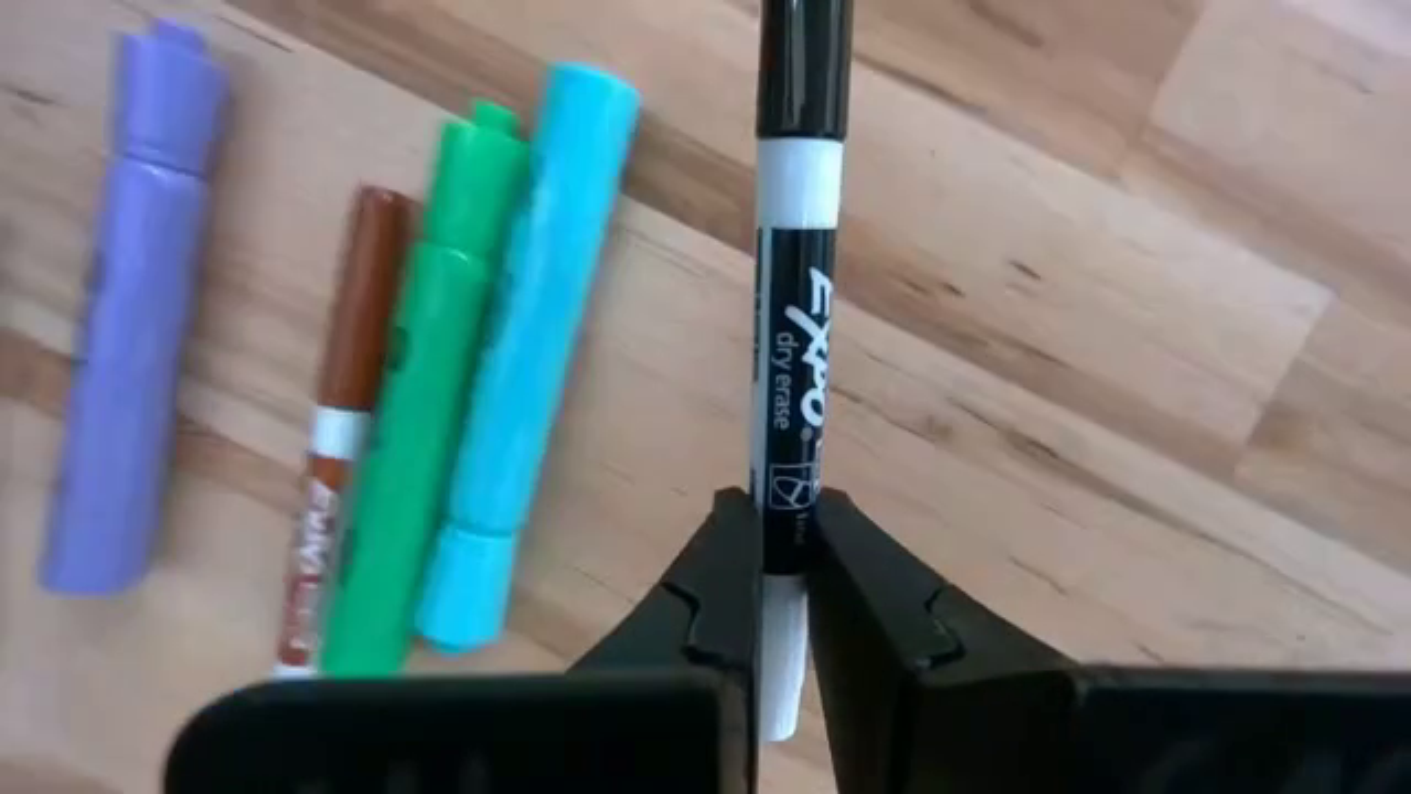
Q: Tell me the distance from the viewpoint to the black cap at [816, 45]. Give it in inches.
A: 3.3
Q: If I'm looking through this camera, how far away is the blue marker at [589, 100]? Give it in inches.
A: 5.3
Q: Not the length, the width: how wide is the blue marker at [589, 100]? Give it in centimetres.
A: 1.6
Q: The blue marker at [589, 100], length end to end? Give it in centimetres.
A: 11.8
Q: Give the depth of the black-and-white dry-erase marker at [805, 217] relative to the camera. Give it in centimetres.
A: 8.8
